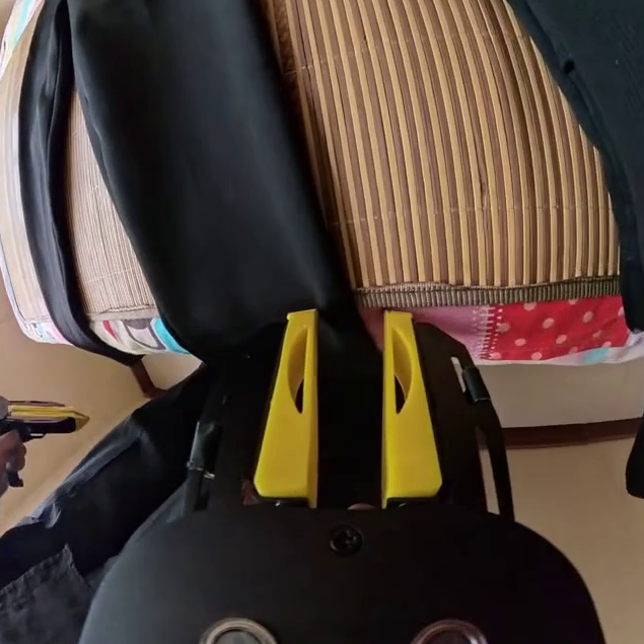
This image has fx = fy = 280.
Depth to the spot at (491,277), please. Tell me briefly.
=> Close to 0.209m.
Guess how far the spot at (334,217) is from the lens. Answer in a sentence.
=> I'd say 0.242m.
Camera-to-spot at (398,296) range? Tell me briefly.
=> 0.238m or so.
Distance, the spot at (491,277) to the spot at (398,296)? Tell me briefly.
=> approx 0.085m
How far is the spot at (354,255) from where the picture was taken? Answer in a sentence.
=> It's roughly 0.245m from the lens.
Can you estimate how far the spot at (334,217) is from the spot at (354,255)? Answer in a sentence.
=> They're about 0.039m apart.
